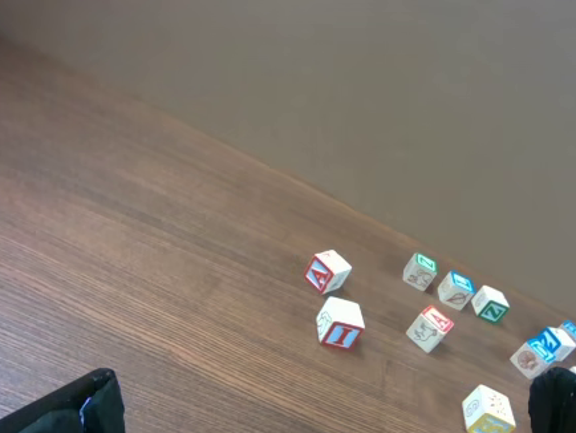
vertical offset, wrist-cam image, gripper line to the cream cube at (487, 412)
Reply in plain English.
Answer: Relative to where the jaws point in the wrist view, the cream cube at (487, 412) is 20.4 centimetres down.
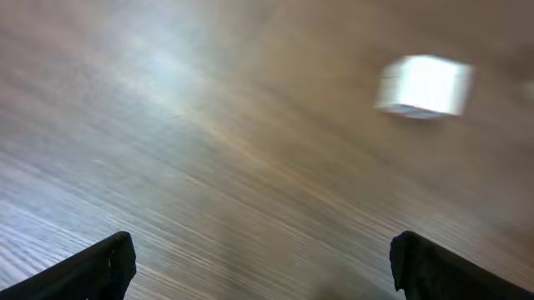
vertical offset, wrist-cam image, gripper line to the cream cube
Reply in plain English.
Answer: Relative to where the jaws point in the wrist view, the cream cube is 4.1 centimetres up.
